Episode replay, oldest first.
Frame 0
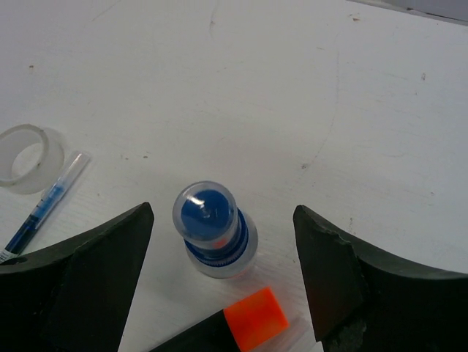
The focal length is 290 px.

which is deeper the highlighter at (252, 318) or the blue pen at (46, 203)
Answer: the blue pen
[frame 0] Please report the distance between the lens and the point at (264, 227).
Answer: 0.201 m
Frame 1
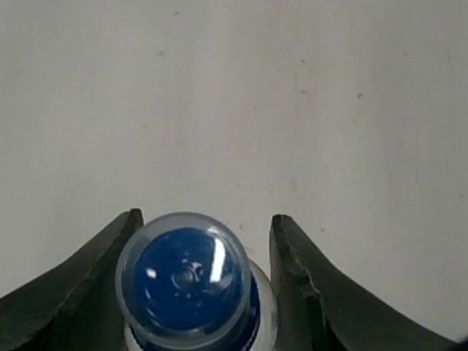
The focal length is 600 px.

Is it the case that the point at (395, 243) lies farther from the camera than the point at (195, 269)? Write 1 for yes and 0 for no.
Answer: 1
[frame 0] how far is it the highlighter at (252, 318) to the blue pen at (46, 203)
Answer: 0.167 m
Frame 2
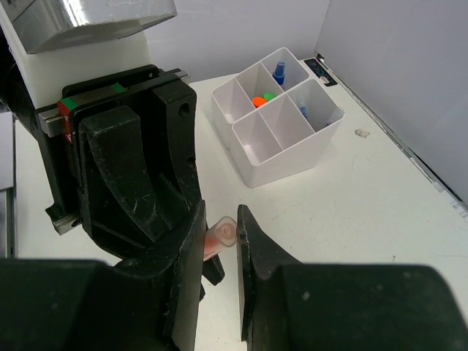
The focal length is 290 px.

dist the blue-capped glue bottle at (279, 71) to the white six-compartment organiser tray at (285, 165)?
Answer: 0.189 m
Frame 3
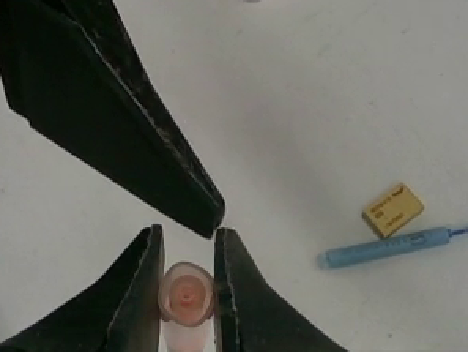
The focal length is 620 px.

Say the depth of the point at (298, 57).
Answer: 0.454 m
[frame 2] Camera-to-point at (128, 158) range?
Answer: 0.119 m
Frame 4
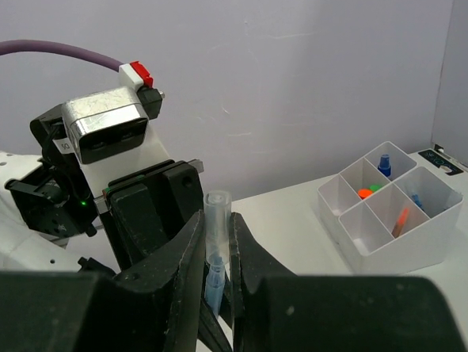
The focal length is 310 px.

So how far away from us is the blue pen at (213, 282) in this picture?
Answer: 0.171 m
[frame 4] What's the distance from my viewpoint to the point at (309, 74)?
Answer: 0.665 m
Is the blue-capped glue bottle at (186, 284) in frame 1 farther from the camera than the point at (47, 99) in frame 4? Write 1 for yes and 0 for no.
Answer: 0
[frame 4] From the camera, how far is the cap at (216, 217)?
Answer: 0.136 m
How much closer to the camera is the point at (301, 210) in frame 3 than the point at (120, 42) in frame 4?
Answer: 0.172 m
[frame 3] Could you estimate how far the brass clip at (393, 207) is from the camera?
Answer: 0.392 m
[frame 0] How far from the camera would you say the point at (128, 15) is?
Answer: 0.282 m
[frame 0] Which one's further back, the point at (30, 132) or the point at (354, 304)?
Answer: the point at (30, 132)
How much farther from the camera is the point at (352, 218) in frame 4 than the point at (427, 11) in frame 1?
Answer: 0.122 m
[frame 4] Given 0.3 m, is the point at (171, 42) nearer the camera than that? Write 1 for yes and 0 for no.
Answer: 0
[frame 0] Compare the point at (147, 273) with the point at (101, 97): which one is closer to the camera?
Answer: the point at (147, 273)
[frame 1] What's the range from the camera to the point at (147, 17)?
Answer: 0.404 m
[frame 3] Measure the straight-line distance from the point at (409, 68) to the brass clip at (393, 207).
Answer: 0.110 m
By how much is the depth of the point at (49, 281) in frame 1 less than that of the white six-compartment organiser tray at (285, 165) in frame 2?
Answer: 0.355 m
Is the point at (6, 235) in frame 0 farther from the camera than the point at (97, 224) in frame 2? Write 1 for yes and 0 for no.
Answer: 1
